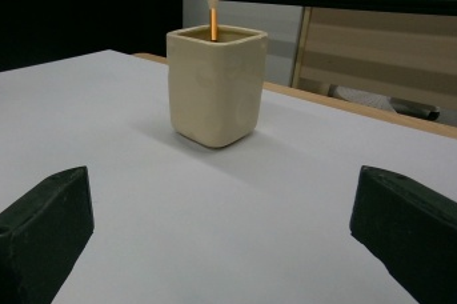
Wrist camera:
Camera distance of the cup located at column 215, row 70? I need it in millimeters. 250 millimeters.
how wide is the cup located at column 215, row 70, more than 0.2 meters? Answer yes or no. no
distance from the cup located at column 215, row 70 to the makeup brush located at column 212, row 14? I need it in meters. Close to 0.085 meters.
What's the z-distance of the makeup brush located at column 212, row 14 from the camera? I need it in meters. That's 0.296 meters.
